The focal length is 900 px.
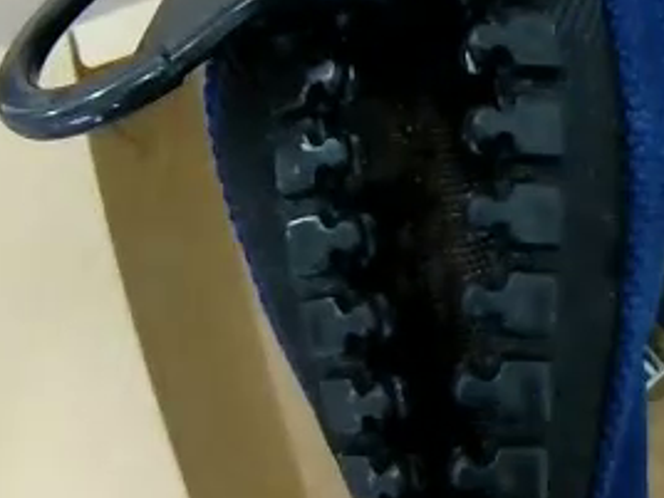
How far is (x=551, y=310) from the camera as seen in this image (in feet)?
0.24

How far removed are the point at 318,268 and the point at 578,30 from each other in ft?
0.10

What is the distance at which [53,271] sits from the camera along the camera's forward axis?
0.28m

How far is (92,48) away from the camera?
26.1 centimetres

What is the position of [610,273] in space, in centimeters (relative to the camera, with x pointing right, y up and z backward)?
(2.4, -0.2, -7.4)

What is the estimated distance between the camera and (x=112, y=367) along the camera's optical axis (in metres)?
0.28

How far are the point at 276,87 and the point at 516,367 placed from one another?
0.107ft

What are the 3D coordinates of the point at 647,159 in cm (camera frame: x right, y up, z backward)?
(2.8, 0.8, -7.5)

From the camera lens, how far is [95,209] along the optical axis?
27.0cm

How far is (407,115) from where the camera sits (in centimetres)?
7.8

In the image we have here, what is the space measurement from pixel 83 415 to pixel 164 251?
6.1 cm

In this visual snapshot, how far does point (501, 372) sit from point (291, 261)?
21 millimetres

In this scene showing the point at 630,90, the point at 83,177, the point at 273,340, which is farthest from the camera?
the point at 273,340

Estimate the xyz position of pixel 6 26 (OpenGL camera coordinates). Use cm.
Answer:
(-14.3, 9.6, -36.5)

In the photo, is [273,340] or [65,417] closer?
[65,417]

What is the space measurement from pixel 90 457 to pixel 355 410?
0.23 meters

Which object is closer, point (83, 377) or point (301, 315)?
point (301, 315)

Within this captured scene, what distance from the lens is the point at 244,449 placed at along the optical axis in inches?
12.79

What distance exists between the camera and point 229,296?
13.45 inches

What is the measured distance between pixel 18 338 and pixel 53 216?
0.04m

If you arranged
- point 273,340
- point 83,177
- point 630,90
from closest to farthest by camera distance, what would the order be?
point 630,90, point 83,177, point 273,340

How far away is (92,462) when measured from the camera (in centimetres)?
28.8
